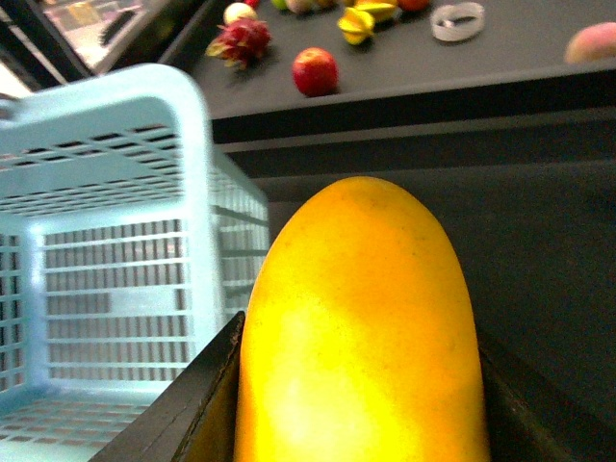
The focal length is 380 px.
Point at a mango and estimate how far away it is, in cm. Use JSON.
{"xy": [361, 337], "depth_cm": 6.6}
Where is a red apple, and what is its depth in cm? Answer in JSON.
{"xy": [315, 70], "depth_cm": 75.4}
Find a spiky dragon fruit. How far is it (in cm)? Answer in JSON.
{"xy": [239, 42], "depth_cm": 93.7}
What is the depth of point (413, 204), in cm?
8.3
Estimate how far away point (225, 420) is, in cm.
7.4
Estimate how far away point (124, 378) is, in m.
0.43
